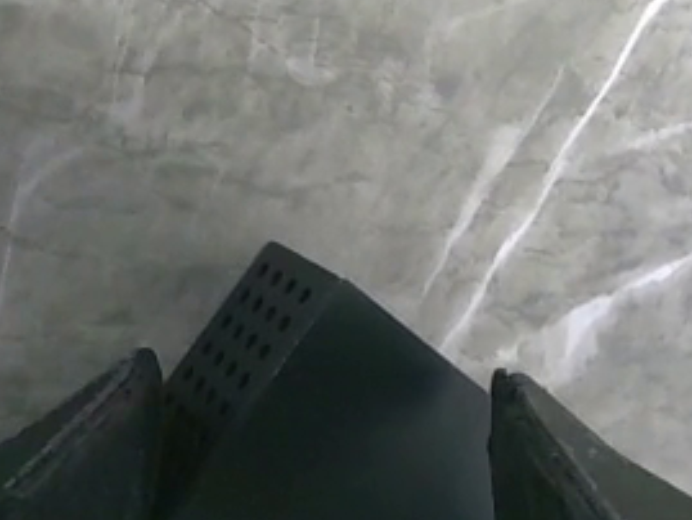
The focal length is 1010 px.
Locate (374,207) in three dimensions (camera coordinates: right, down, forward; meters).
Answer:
(0.005, -0.009, 0.172)

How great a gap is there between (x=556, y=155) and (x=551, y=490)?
0.097 meters

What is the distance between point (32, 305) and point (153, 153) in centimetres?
2.9

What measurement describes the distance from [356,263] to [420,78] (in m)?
0.033

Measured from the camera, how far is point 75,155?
0.146 metres

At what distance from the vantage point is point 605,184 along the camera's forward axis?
0.196 meters

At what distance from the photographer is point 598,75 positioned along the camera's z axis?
0.189 meters

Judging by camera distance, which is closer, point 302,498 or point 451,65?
point 302,498

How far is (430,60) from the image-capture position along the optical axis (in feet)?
0.560

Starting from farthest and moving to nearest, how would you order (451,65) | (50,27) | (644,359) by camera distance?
1. (644,359)
2. (451,65)
3. (50,27)

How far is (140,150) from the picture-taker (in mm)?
151

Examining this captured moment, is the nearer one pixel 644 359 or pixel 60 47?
pixel 60 47

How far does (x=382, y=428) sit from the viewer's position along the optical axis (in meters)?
0.153

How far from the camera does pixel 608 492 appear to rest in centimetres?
9.6

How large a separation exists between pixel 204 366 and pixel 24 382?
0.027 meters

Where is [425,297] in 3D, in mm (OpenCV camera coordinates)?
(14, 7, 182)

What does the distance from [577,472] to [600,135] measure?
0.105 metres

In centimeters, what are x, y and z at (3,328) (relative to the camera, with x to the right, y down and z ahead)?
(-5.0, 1.0, 14.7)

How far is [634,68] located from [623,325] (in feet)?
0.172

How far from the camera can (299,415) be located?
0.478ft

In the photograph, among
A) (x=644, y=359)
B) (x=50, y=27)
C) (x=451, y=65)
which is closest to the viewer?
(x=50, y=27)

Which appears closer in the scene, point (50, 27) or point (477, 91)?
point (50, 27)

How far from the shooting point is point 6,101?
0.460 feet
